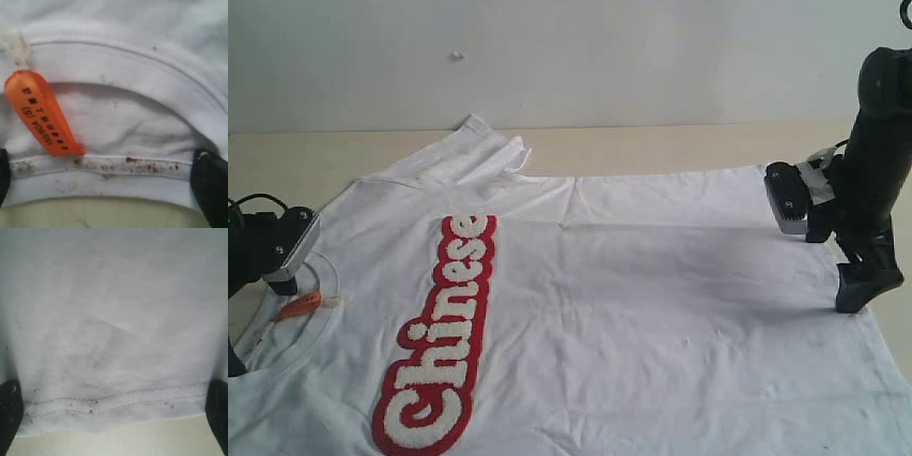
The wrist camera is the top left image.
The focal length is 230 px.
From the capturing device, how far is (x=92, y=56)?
0.330 feet

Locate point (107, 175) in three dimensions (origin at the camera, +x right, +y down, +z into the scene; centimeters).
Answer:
(-0.4, 3.2, 12.6)

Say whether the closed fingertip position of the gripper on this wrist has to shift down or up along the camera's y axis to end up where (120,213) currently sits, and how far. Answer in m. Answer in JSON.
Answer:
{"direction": "down", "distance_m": 0.029}

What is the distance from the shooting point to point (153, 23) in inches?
4.01

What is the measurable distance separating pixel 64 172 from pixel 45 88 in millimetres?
49

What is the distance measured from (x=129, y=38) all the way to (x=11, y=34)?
50 millimetres

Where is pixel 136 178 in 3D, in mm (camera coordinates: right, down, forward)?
(12, 34, 128)

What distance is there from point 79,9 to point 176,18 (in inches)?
1.66

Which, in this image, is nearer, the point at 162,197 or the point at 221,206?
the point at 221,206

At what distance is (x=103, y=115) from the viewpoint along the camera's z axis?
11.1 centimetres

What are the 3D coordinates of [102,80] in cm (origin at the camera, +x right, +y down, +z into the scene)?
(-0.5, -1.5, 10.4)

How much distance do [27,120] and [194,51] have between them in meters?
0.080

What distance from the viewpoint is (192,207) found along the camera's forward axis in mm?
133

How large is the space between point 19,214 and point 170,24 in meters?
0.123

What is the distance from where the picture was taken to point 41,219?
130 mm

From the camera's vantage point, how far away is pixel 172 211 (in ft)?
0.449

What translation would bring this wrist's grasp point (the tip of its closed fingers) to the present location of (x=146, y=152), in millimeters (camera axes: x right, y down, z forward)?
(22, -7, 2)

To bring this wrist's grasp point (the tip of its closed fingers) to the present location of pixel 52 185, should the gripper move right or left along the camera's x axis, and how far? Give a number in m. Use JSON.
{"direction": "left", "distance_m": 0.027}

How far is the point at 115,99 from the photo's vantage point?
0.361 ft

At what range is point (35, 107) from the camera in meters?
0.096

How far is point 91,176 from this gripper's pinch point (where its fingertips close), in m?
0.010

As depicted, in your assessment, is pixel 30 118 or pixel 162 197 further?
pixel 162 197

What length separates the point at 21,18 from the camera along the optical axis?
9.4 cm
